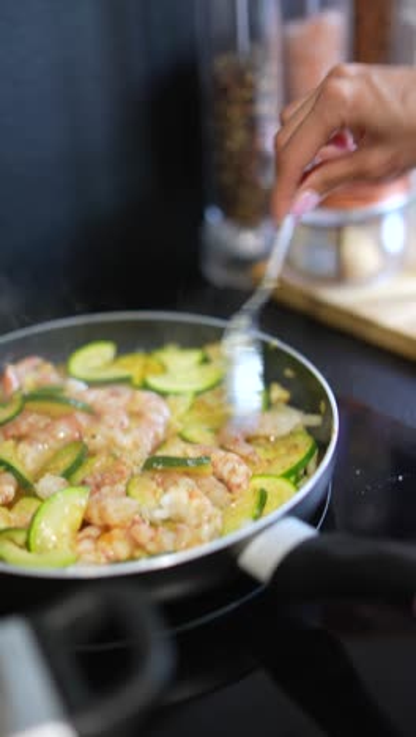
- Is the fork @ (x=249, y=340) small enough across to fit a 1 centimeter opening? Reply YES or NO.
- NO
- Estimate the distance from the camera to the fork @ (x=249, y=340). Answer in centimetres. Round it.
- 84 centimeters
